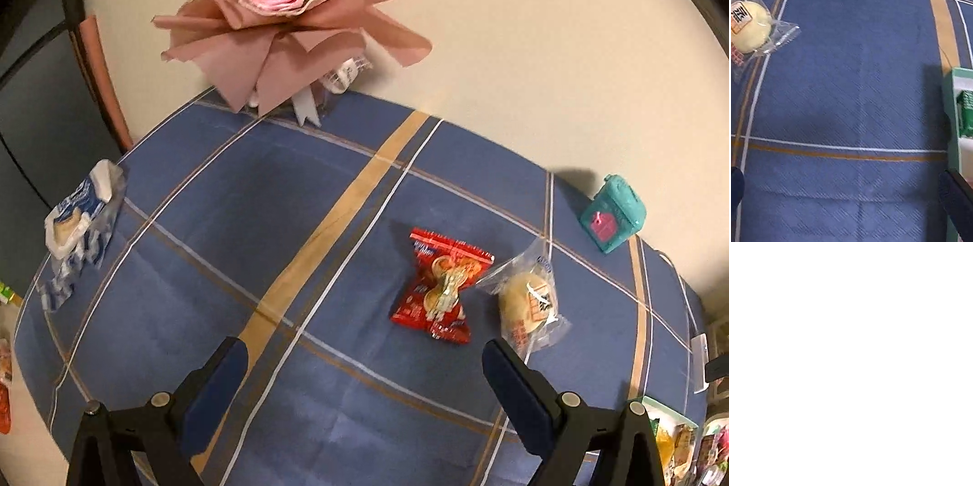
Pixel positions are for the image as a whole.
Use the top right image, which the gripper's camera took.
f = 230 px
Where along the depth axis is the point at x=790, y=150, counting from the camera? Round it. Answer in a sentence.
The depth of the point at x=790, y=150 is 0.20 m.
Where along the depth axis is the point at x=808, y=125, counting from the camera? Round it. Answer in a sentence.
The depth of the point at x=808, y=125 is 0.21 m.
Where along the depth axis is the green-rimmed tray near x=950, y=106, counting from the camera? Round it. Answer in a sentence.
The depth of the green-rimmed tray near x=950, y=106 is 0.20 m.
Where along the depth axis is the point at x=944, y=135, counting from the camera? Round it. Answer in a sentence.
The depth of the point at x=944, y=135 is 0.22 m.
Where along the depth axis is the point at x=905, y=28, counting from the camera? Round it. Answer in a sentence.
The depth of the point at x=905, y=28 is 0.26 m.
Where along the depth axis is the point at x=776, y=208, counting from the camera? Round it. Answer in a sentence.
The depth of the point at x=776, y=208 is 0.18 m.
